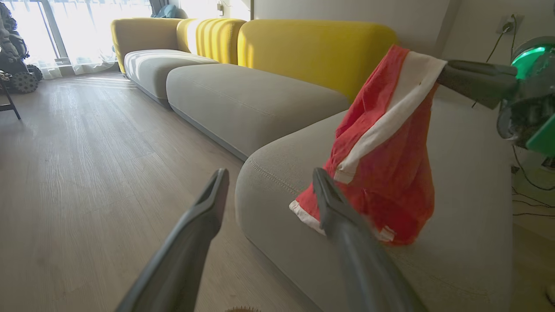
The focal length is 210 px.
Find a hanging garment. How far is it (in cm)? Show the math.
Pixel: (390, 173)
Edges: (334, 140), (426, 147)
Size in pixels = sqrt((426 - 334)**2 + (147 - 140)**2) = 92 px
Real size ~ 10.3 cm
Depth = focal length * real size / size in pixels = 210 * 10.3 / 92 = 23.5 cm
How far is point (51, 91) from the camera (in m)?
2.105
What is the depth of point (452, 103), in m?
1.001
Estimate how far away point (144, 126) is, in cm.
146.1
